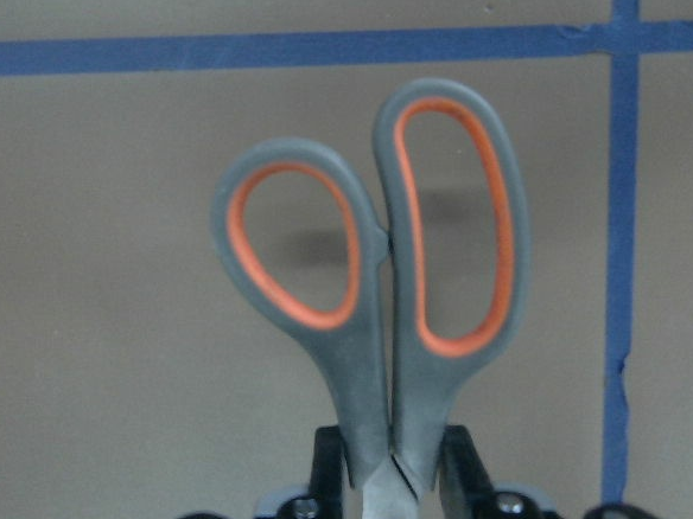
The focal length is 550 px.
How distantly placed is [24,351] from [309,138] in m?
0.12

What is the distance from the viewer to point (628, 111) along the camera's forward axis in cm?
19.0

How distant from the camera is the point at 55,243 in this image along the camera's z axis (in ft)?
0.60

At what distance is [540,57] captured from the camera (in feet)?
0.61

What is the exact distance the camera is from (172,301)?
188 millimetres

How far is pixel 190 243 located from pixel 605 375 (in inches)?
6.18

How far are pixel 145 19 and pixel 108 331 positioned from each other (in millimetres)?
103

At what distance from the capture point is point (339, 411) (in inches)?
5.78

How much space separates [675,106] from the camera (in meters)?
0.19

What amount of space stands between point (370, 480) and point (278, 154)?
92mm

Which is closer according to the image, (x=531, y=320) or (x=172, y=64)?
(x=172, y=64)

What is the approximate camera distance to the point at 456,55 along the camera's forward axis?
0.603ft

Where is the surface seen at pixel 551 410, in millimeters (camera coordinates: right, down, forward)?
(76, 56, 203)

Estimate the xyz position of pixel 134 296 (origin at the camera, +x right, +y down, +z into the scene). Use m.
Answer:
(-0.072, 0.013, 0.187)

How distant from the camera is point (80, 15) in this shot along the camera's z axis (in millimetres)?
174

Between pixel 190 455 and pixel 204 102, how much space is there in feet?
0.40

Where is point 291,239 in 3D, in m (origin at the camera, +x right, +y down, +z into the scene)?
(-0.019, -0.007, 0.188)

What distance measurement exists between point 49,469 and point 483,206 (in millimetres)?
178

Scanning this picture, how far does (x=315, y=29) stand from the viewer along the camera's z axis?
180mm

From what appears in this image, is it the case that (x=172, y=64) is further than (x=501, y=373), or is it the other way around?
(x=501, y=373)
